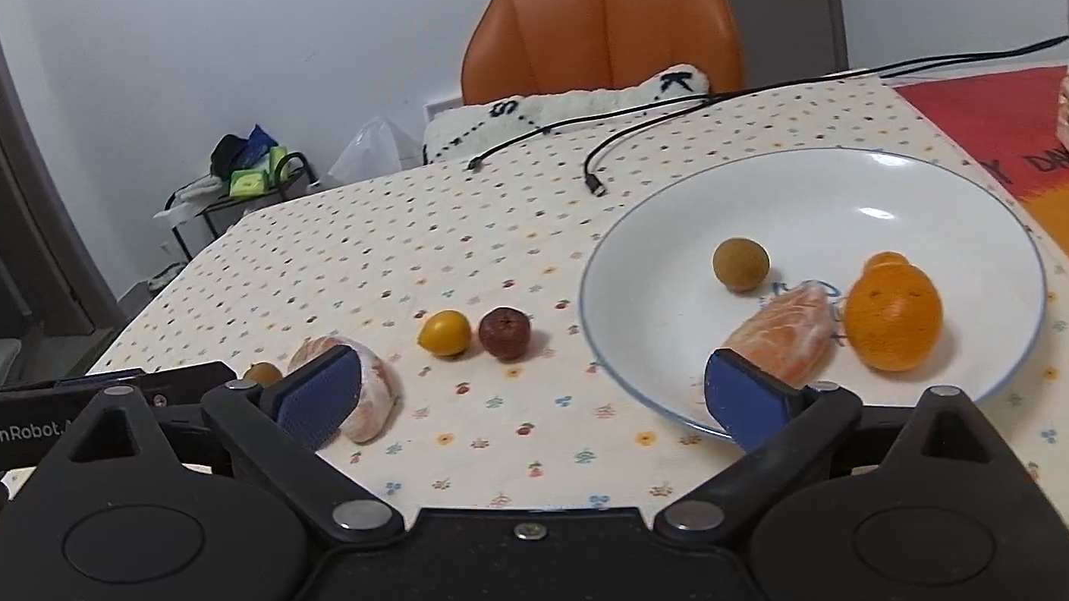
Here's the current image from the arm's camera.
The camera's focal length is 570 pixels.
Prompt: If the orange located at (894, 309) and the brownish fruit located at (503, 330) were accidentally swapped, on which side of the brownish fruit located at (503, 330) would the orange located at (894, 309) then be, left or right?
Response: Left

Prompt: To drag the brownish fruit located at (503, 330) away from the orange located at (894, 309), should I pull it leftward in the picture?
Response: Yes

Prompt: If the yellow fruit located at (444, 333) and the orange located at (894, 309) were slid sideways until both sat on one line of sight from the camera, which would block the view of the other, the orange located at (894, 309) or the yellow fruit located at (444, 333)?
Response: The orange

